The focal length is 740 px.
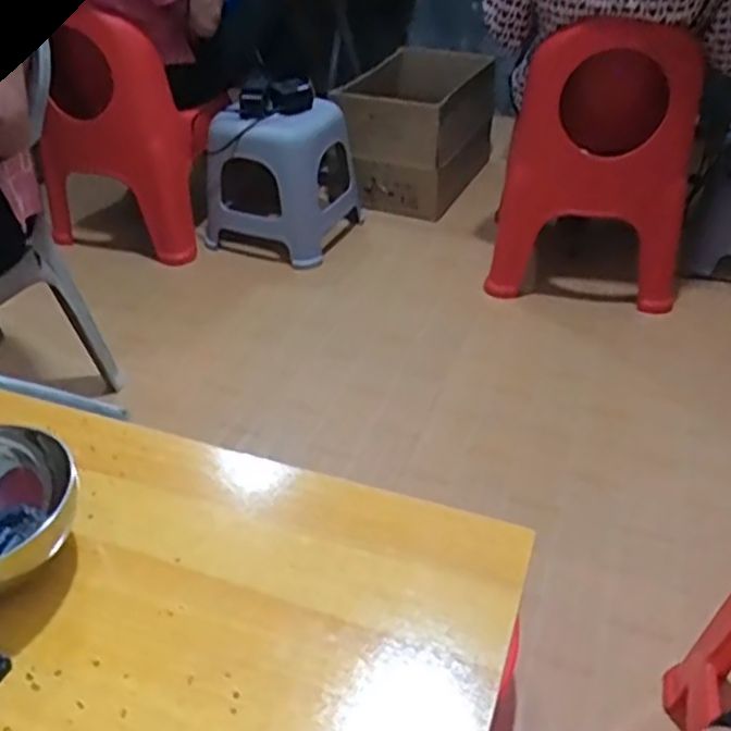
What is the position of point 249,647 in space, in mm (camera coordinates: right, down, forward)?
(-60, 147, 384)

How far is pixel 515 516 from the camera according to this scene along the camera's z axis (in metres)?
1.091

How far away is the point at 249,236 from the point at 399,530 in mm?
1369

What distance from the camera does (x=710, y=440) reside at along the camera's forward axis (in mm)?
1231

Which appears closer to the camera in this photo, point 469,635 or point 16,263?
point 469,635

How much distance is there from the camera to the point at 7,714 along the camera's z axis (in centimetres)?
35.8

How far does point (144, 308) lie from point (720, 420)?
112.5 centimetres

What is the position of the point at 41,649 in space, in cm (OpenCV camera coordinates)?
(-16.8, 14.8, 38.4)

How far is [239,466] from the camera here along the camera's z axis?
485 millimetres

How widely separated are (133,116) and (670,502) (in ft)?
4.068

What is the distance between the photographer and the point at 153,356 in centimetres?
141.5

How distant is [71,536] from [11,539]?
0.033 metres

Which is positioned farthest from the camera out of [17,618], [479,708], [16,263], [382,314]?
[382,314]

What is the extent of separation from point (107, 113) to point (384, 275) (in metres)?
0.661

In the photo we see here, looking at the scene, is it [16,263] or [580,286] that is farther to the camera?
[580,286]

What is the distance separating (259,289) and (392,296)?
28.0 centimetres

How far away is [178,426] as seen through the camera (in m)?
1.265

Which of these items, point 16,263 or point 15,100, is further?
point 16,263

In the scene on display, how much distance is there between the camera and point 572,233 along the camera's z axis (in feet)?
5.156

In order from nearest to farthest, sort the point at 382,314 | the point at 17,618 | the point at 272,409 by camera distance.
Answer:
the point at 17,618 < the point at 272,409 < the point at 382,314

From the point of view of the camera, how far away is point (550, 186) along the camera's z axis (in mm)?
1477

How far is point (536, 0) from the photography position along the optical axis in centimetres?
126.3

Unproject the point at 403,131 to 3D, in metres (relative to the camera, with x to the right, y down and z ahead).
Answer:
(0.088, -0.550, 1.733)
